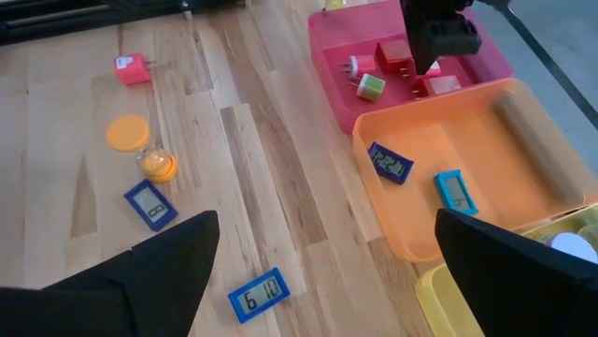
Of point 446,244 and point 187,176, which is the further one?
point 187,176

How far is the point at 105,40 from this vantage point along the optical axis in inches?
19.52

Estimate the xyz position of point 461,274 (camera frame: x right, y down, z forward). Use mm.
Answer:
(48, 33, 93)

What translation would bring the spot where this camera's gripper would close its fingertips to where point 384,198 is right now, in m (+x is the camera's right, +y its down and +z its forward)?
(0.081, 0.016, 0.237)

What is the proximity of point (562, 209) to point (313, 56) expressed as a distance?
40.8 centimetres

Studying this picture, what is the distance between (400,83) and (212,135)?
11.91 inches

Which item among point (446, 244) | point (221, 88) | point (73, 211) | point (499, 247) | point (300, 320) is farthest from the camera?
point (221, 88)

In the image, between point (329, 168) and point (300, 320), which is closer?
point (300, 320)

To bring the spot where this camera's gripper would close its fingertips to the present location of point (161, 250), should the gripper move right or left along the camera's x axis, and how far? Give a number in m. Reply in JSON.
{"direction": "left", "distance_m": 0.045}

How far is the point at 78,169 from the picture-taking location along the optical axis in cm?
40.3

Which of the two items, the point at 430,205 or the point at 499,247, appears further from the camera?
the point at 430,205

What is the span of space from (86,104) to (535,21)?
2382mm

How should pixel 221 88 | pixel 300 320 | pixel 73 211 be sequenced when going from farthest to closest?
1. pixel 221 88
2. pixel 73 211
3. pixel 300 320

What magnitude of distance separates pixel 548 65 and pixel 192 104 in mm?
2030

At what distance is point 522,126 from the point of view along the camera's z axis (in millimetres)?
432

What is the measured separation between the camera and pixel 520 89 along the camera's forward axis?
0.42m

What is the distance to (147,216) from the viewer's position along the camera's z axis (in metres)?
0.37

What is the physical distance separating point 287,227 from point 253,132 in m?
0.15

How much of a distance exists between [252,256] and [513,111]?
42.1 cm

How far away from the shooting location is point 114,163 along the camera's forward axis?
40.9 centimetres

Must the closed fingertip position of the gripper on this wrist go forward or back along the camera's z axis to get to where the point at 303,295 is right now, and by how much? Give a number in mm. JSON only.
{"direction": "forward", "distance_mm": 244}

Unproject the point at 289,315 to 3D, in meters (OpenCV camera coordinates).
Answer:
(-0.017, 0.167, 0.344)

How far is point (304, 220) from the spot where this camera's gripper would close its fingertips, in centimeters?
28.4

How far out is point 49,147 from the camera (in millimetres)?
414

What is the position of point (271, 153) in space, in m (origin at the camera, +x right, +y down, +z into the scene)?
(-0.046, -0.021, 0.427)

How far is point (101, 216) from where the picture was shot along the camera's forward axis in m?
0.38

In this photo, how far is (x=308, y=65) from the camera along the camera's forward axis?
0.49 metres
